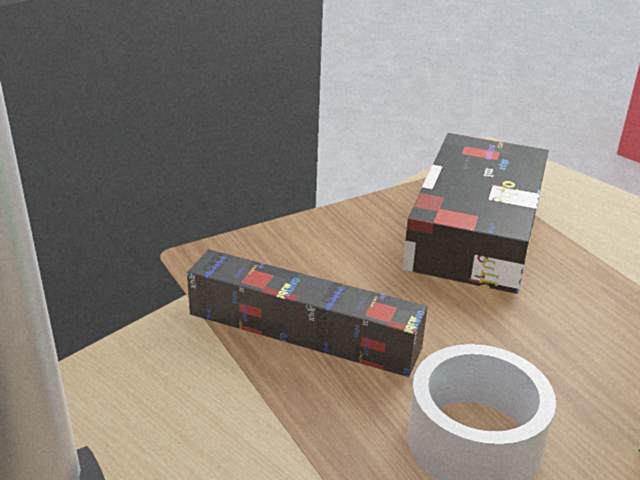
- How much more distant from the viewpoint is the surface at [170, 68] than the surface at [236, 397]? Tell me briefly.
- 36.4 cm behind.
- Estimate the distance from the camera to the box at [476, 213]. Answer in a sentence.
- The depth is 75.1 cm.
- Find the distance between the surface at [0, 416] and the camera. Tell me briefly.
- Close to 34.6 cm.
- What's the length of the vector from the box at [476, 213] to the surface at [298, 292]? Tell me briefly.
- approx 19.1 cm
- Range to the surface at [510, 119]? Answer in a sentence.
- Its depth is about 302.6 cm.
- Please tell me the depth of the surface at [298, 292] as seen from the camera. Tell me briefly.
- 66.3 cm or so.
- Find the depth of the surface at [201, 324]. Answer in a sentence.
- I'd estimate 69.9 cm.
- Q: distance between the surface at [170, 68] and the surface at [0, 416]? Tell me briefly.
- roughly 70.5 cm
